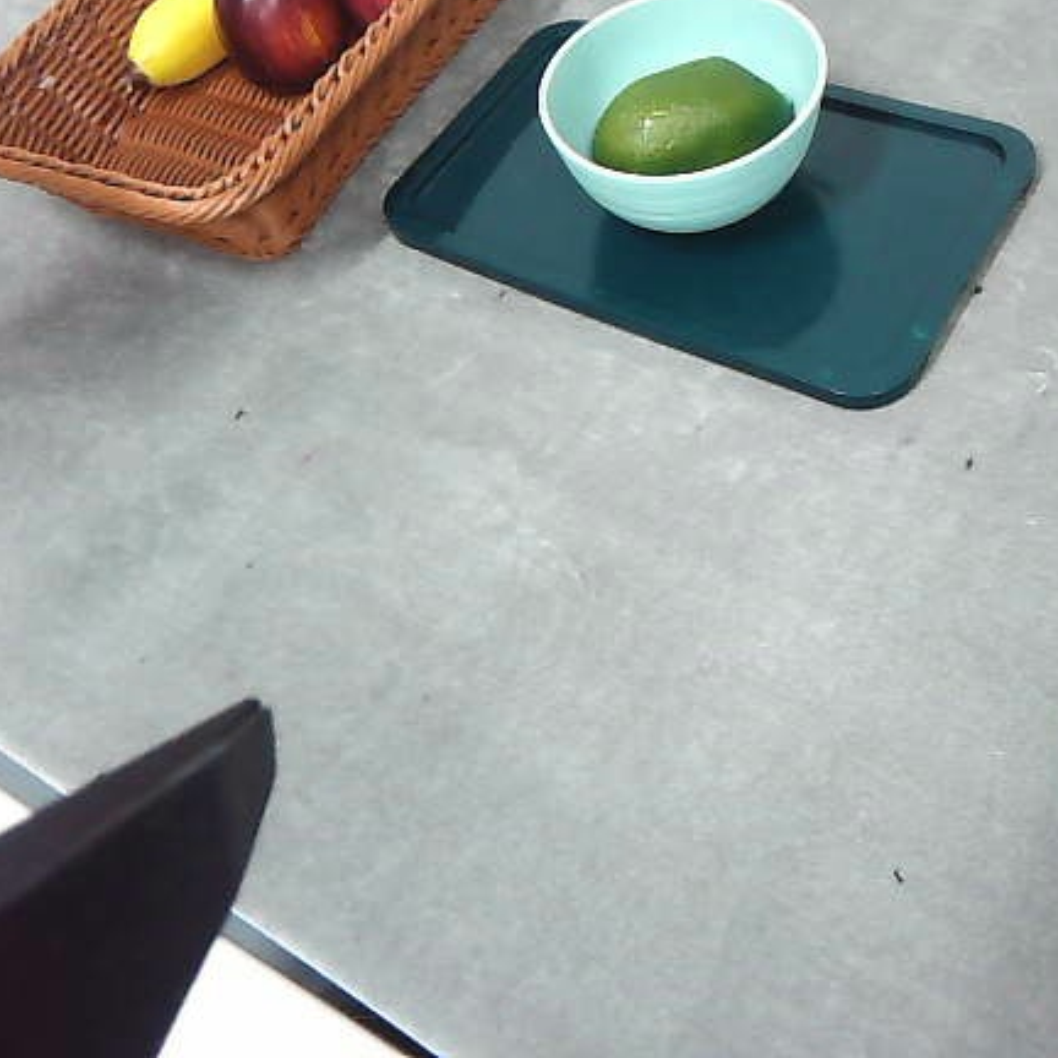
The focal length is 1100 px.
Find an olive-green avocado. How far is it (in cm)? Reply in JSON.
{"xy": [691, 113], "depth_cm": 45.8}
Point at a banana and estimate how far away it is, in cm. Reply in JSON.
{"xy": [204, 18], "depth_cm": 55.5}
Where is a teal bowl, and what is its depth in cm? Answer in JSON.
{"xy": [682, 184], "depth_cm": 43.2}
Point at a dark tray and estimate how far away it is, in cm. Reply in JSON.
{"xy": [900, 251], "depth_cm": 46.6}
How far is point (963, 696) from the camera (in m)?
0.36
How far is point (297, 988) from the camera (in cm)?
33.9
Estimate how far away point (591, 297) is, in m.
0.47
